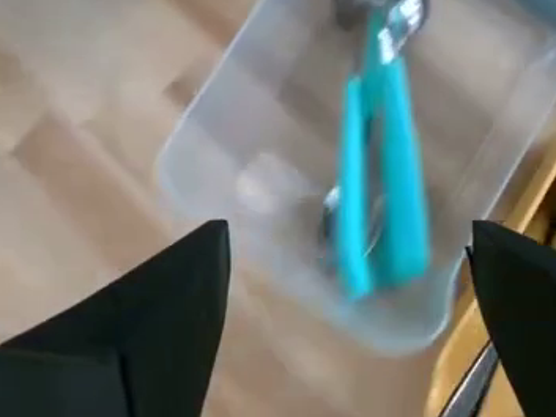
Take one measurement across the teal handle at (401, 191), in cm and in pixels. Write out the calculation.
Real size ≈ 11.5 cm
Opposite edges: (401, 59), (401, 284)
Size in the image = 284 - 59 = 225 px
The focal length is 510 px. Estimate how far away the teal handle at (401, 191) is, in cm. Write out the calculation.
Distance = focal length × real size / size in the image = 510 × 11.5 / 225 = 26.1 cm
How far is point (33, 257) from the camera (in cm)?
29.8
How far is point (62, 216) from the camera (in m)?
0.300
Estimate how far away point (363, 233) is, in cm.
24.6
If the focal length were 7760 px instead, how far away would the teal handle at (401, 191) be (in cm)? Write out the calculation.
Distance = focal length × real size / size in the image = 7760 × 11.5 / 225 = 396.6 cm
